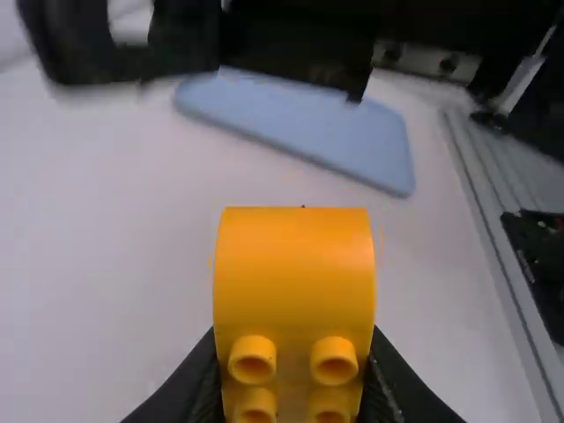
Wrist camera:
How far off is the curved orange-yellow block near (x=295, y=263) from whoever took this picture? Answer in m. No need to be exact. 0.07 metres
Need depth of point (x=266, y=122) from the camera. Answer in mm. 513 millimetres
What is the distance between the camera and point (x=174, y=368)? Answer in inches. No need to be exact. 10 inches
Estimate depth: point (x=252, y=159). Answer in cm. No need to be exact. 45 centimetres
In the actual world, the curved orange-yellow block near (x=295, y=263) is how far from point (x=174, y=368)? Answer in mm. 223 millimetres
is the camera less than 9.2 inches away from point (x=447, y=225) No
